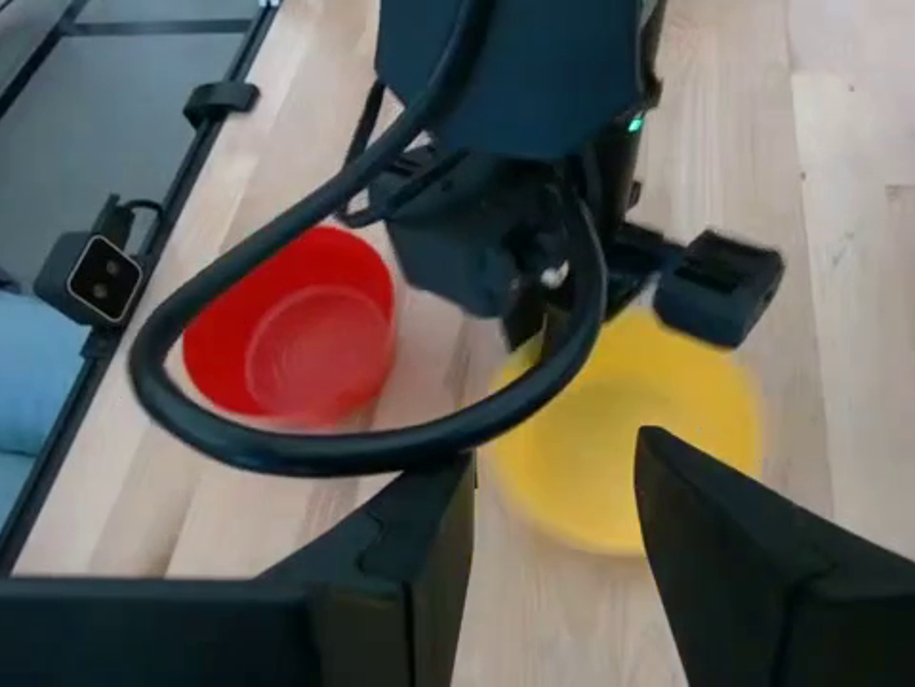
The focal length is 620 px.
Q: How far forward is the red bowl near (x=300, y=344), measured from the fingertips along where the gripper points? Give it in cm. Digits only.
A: 25.3
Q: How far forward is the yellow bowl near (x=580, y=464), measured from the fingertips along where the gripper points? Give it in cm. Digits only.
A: 17.4
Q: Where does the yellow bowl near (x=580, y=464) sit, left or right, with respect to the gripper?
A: right
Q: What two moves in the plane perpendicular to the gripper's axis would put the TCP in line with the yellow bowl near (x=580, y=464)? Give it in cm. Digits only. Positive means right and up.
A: (3.4, -10.7)
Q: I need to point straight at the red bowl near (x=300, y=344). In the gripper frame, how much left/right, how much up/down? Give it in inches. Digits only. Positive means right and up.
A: (-5.0, -2.9)
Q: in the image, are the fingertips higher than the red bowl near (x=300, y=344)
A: no
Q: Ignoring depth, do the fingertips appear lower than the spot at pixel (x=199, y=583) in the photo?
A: no
